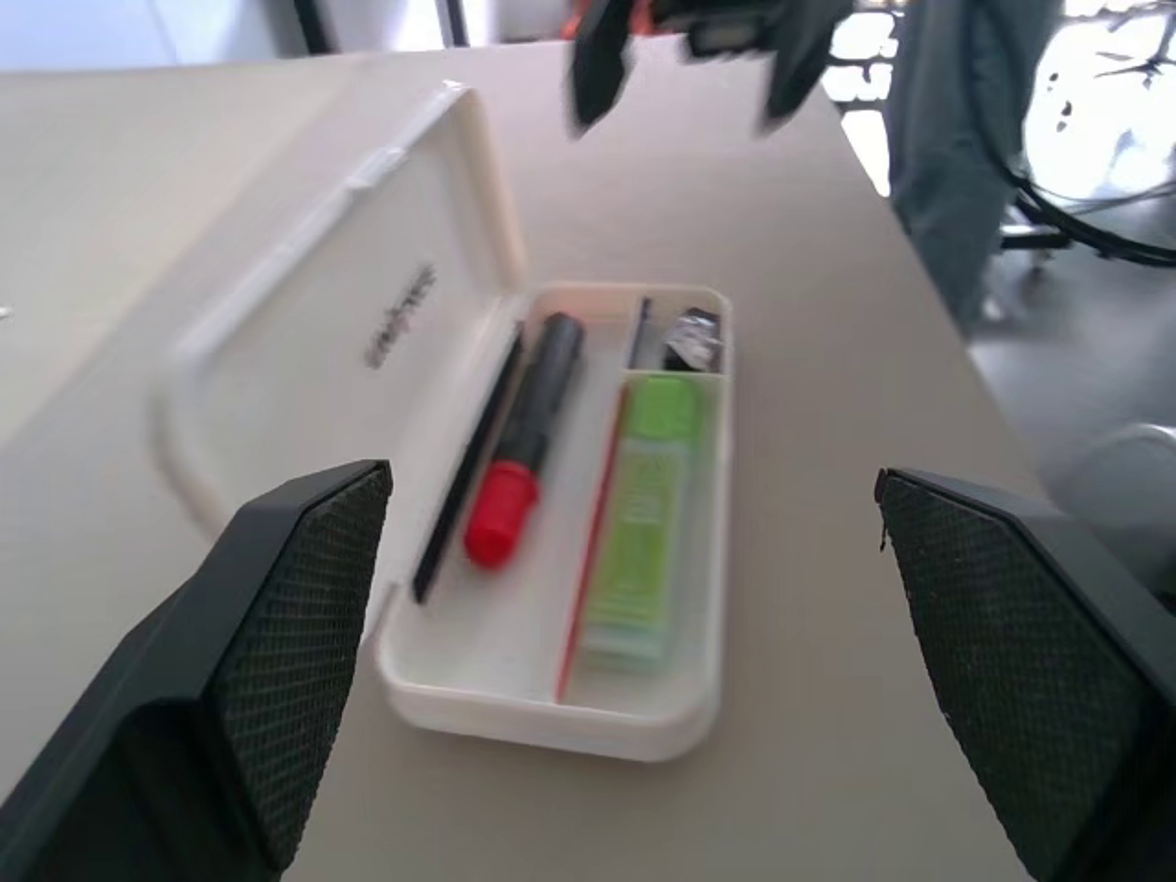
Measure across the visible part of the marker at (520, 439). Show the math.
Actual size: about 1.6 cm
Edge pixels: (503, 432), (545, 449)
Size in pixels = sqrt((545 - 503)^2 + (449 - 432)^2) = 45 px
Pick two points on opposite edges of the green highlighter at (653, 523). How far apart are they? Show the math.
Actual size: about 2.3 cm
Edge pixels: (604, 516), (681, 527)
Size in pixels = sqrt((681 - 604)^2 + (527 - 516)^2) = 78 px
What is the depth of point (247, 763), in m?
0.061
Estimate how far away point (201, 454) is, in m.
0.136
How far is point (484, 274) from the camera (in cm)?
30.4
